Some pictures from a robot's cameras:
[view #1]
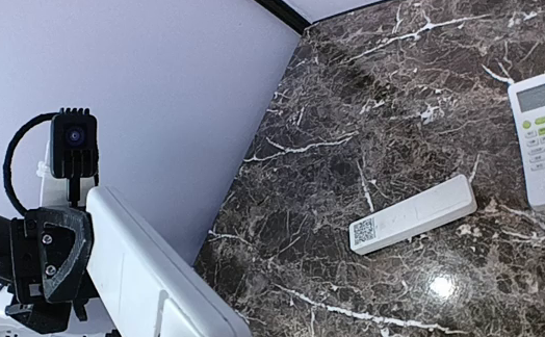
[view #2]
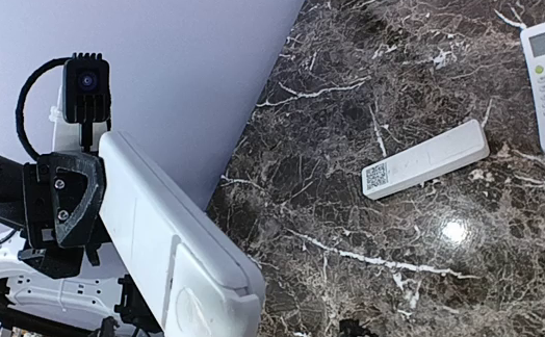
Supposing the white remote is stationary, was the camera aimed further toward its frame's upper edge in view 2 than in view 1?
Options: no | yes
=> no
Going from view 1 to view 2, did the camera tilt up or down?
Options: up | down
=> down
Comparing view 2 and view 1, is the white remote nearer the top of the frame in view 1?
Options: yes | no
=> no
